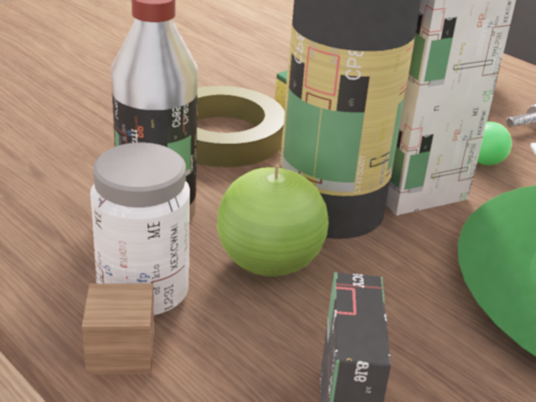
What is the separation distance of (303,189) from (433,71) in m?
0.135

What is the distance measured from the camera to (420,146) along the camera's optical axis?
0.623 metres

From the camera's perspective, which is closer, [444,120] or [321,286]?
[321,286]

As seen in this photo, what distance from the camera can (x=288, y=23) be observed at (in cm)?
99.6

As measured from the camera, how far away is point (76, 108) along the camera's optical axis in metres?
0.774

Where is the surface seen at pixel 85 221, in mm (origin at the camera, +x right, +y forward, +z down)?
(-141, 621, 16)

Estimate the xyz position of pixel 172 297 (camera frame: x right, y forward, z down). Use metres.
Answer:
(-0.063, 0.530, 0.064)

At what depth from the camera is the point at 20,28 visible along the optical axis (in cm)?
92.8

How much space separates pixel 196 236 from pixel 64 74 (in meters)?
0.313

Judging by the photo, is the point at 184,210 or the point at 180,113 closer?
the point at 184,210

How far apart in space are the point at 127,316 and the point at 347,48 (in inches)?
8.89

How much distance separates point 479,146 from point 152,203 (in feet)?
0.975

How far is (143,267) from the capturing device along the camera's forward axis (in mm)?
505

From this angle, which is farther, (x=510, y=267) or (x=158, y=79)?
(x=510, y=267)

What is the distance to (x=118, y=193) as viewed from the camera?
0.478m

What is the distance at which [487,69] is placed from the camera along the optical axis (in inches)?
23.98

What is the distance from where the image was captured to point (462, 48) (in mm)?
587
